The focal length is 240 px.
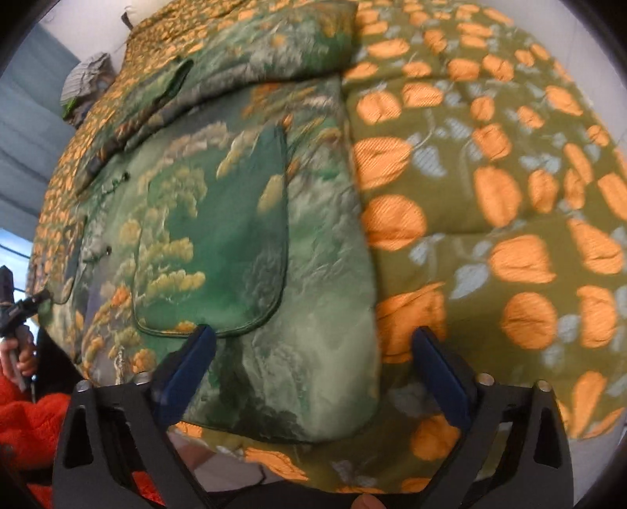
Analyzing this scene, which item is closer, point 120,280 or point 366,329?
point 366,329

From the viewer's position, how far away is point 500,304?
0.294 feet

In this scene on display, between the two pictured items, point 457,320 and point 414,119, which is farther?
point 414,119

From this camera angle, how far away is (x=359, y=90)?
0.502 ft

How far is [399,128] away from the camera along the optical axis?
131 mm

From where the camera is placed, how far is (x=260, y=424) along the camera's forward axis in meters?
0.095

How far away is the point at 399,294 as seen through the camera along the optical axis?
10.8cm

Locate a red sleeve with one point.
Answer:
[24, 411]

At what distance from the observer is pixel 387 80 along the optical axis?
14.8 cm

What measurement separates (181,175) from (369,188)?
0.479 feet

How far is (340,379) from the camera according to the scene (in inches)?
3.58

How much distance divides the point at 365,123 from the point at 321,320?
0.127 meters

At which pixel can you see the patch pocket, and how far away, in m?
[220, 251], 0.136 m

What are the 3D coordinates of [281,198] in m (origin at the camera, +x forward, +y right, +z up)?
(0.133, -0.016, 0.035)

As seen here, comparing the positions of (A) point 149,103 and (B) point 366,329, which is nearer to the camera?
(B) point 366,329

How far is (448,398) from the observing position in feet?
0.217

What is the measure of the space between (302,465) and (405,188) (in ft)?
0.551

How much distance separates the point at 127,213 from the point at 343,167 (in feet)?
0.691

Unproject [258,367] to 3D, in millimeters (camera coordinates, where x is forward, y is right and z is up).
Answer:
(102, -24, -50)
